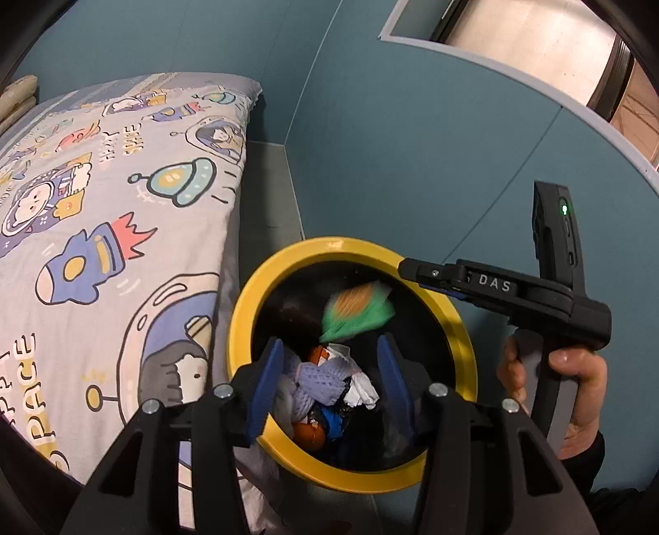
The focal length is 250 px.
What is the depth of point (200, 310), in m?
0.254
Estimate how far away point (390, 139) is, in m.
0.539
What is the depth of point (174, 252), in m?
0.281
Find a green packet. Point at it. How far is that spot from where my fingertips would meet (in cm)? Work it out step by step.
Where the fingertips would meet: at (329, 346), depth: about 13.1 cm
Green packet: at (362, 309), depth: about 31.4 cm
Forward = object depth - fingertip depth = 31.4 - 13.1 = 18.3 cm
Right of the fingertips: about 4.1 cm
Down from the fingertips: about 0.2 cm
Total distance = sqrt(forward^2 + right^2 + down^2) = sqrt(18.3^2 + 4.1^2 + 0.2^2) = 18.8 cm
